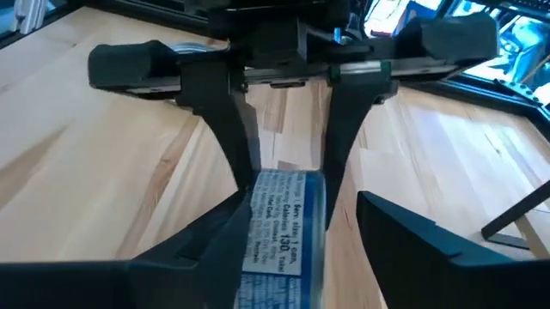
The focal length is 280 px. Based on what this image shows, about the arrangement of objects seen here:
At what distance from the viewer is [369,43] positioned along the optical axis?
0.131 m

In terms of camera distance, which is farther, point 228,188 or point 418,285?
point 228,188

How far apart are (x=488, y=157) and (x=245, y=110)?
1.176 ft

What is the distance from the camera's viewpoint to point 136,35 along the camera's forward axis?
0.371m

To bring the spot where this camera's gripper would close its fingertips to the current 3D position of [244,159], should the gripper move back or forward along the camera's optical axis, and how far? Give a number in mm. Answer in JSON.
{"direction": "forward", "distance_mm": 28}

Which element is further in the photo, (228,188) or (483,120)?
(483,120)

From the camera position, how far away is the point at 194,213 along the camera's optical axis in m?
0.214

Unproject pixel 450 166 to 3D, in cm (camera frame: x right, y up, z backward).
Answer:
(20.0, -1.4, -32.7)

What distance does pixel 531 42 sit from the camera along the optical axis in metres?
2.425

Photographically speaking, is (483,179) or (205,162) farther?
(483,179)

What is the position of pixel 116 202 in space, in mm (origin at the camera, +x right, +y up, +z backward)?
(-122, -35, -205)

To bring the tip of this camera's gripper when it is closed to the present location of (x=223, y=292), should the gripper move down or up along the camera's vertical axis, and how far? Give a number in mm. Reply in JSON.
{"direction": "down", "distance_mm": 18}

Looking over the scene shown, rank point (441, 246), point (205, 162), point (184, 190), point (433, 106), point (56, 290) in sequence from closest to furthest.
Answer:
point (56, 290)
point (441, 246)
point (184, 190)
point (205, 162)
point (433, 106)

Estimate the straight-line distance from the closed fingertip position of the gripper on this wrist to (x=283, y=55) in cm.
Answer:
6.4

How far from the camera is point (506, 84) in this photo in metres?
0.490

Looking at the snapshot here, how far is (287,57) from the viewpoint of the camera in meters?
0.122

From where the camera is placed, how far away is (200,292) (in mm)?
59

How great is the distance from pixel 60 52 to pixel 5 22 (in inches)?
3.09

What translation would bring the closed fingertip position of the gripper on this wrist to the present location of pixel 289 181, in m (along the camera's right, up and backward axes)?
(-0.007, 0.007, -0.008)

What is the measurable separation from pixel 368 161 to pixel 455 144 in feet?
0.486

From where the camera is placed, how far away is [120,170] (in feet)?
0.737

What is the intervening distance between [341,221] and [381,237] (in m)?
0.158

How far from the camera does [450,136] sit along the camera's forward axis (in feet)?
1.224

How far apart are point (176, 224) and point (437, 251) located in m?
0.183

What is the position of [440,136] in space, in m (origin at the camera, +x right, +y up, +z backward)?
(0.211, 0.025, -0.367)

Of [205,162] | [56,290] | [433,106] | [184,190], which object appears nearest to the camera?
[56,290]

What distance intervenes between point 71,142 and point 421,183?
1.096 feet
